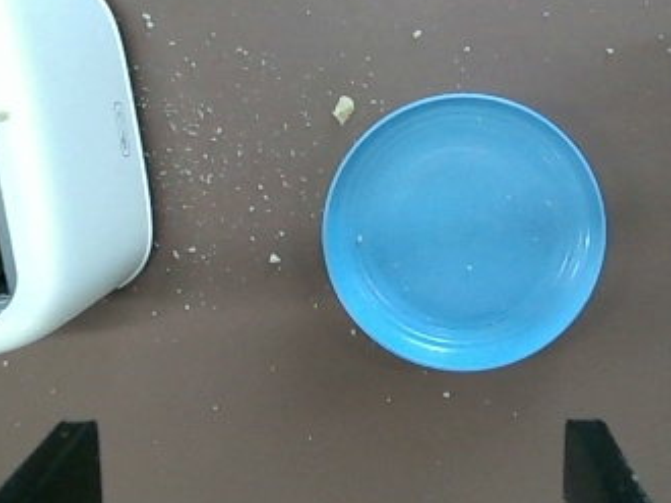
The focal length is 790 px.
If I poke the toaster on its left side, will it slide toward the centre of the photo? yes
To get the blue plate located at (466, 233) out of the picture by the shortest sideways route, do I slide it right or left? right
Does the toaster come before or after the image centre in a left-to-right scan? before
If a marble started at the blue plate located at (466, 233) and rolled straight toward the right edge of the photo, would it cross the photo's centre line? no
